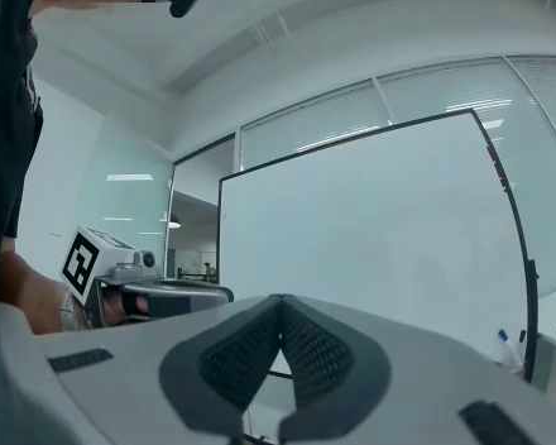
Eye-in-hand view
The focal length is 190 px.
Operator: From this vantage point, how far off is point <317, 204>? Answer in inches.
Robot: 28.5 in.
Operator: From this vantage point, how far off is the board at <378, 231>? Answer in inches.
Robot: 23.8 in.
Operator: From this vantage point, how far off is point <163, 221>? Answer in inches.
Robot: 67.8 in.
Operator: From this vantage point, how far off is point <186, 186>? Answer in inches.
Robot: 80.2 in.
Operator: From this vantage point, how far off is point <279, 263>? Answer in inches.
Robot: 29.9 in.
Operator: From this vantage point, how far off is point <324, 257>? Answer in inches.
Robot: 26.8 in.
